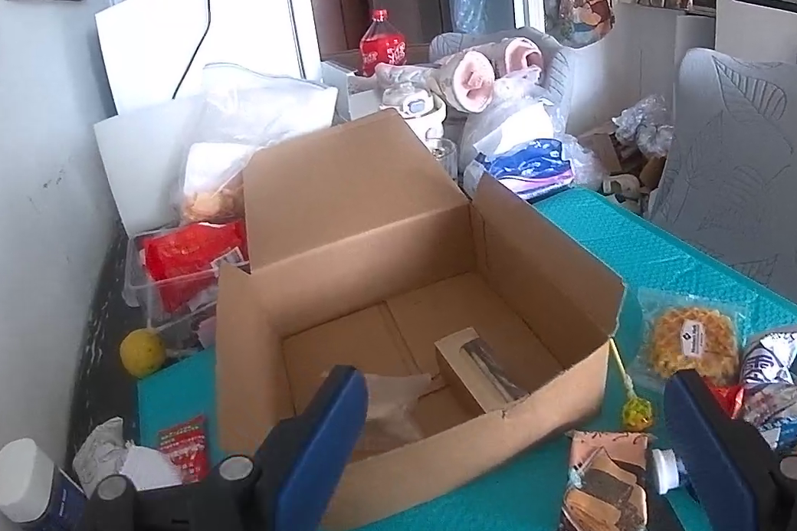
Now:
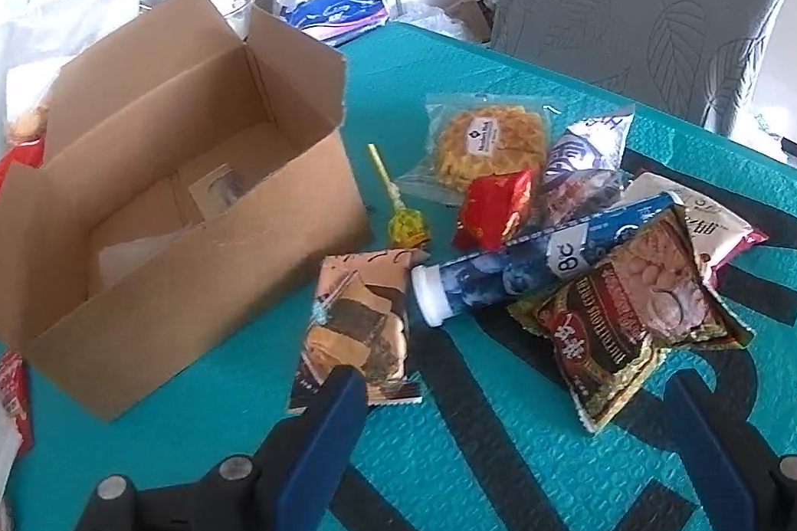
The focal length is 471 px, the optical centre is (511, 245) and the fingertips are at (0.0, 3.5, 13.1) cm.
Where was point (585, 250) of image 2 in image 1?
[777, 447]
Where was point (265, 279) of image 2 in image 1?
[519, 444]
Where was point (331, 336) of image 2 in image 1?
[587, 499]
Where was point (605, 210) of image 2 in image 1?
[788, 415]
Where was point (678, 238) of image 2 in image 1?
out of view
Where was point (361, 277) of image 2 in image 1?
[607, 453]
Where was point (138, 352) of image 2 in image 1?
[391, 489]
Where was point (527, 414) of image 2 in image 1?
out of view
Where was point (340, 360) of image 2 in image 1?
[596, 518]
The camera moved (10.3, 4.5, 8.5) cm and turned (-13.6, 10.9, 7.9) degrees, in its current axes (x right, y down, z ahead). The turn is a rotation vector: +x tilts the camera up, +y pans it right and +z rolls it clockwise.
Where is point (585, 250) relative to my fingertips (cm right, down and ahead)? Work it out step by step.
Match in image 1: (777, 447)
Lens distortion: too large to triangulate
Depth by eye ≈ 23.3 cm
Right of the camera = (x − centre x) × depth / focal length = (585 − 511) × 23.3 / 471 = 3.7 cm
Down from the camera = (y − centre y) × depth / focal length = (250 − 245) × 23.3 / 471 = 0.2 cm
From the fingertips = (right, down, depth) − fingertips = (3.7, 0.2, 23.3) − (0.0, 3.5, 13.1) = (3.7, -3.3, 10.2) cm
Would the fingertips close on that exact spot? no
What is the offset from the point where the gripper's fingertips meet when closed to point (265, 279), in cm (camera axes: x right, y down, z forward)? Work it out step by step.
Match in image 1: (519, 444)
Lens distortion: too large to triangulate
Depth by eye ≈ 24.7 cm
Right of the camera ≈ -14.3 cm
Down from the camera ≈ 2.0 cm
From the fingertips = (right, down, depth) − fingertips = (-14.3, 2.0, 24.7) − (0.0, 3.5, 13.1) = (-14.3, -1.5, 11.6) cm
Would the fingertips close on that exact spot? no
